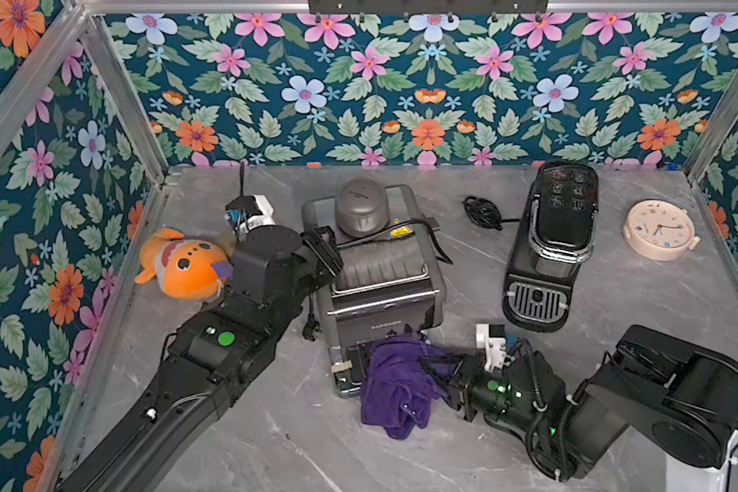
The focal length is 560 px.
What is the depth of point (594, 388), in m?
0.552
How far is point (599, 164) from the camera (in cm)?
125.8
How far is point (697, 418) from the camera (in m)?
0.495
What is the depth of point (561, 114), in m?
1.169
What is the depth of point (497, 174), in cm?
123.3
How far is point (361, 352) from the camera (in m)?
0.914
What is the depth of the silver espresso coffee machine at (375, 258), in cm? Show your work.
Physical size ≈ 21.0 cm
Edge pixels: (367, 180), (383, 337)
Size in pixels = √((383 − 367)² + (337 − 180)²) = 158 px
Depth = focal length × physical size / size in pixels = 560 × 21.0 / 158 = 74.4 cm
